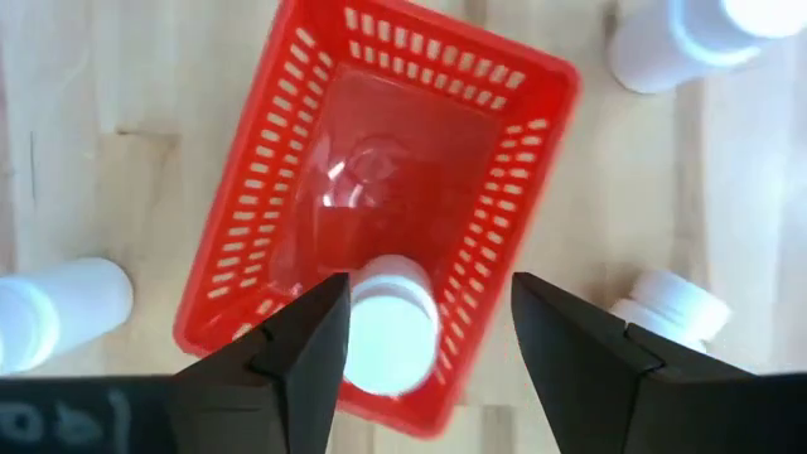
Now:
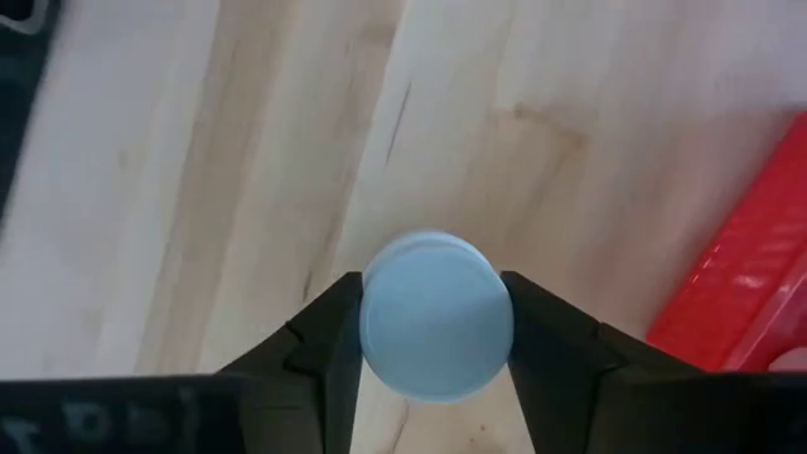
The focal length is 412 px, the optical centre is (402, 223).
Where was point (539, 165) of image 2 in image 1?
[148, 169]
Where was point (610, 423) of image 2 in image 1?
on the gripper
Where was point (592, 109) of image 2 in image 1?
[175, 113]
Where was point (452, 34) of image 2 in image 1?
[50, 82]
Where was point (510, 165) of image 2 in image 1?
[126, 175]
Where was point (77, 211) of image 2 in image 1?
out of view
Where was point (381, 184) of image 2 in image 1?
[35, 215]
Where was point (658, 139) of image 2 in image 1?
[234, 123]
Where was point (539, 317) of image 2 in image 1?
on the gripper
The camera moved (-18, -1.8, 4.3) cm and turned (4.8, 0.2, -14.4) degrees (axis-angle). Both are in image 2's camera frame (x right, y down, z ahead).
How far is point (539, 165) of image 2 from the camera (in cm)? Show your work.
Match in image 1: (148, 169)
Lens distortion: small
Without the rotation = (148, 169) rotated by (-4.8, -0.2, 14.4) degrees = (166, 143)
Shift in x = 166 − 539 = -373 px
Pixels from centre = 166 − 402 = -236 px
Depth = (focal length × move right − pixels from centre × move ahead) ÷ shift = (412 × (-18) − (-236) × 4.3) ÷ (-373) = (-7416 − (-1014.8)) ÷ (-373) = -6401.2 ÷ (-373) = 17.2 cm
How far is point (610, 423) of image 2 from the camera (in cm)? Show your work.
Match in image 1: it moves with the camera, so can't triangulate
Depth by eye ≈ 6.0 cm
